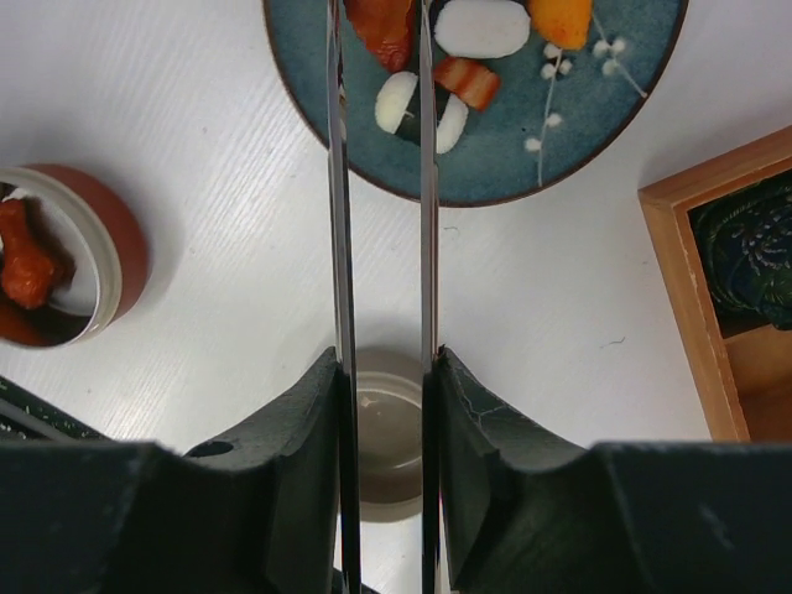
Prompt: How far should you strafe to line up with the food at 468,79 (millimeters)?
Response: 40 mm to the right

Prompt: The blue plate at 515,149, relative to the gripper: left side or right side?
Response: right

Prompt: Give the along-axis distance from the fingertip plane to the food at 468,79. I need it in millimeters.
Response: about 166 mm

Prompt: how far forward along the gripper's pointing direction is the blue plate at 515,149 relative to the finger tips
I need it in millimeters.
Response: about 157 mm

